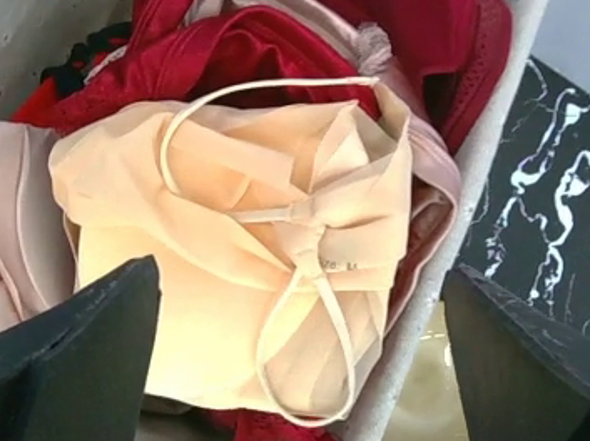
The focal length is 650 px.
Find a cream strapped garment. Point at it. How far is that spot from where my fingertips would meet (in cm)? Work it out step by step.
Where the fingertips would meet: at (304, 276), depth ≈ 14.9 cm
Cream strapped garment: at (268, 214), depth ≈ 27.2 cm
Forward = object depth - fingertip depth = 27.2 - 14.9 = 12.3 cm
Right of the fingertips ≈ -1.7 cm
Down from the fingertips ≈ -1.0 cm
Total distance = √(forward² + right² + down²) = √(12.3² + (-1.7)² + (-1.0)²) = 12.5 cm
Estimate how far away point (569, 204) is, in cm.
52.9
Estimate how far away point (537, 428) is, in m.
0.088
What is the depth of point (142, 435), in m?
0.285
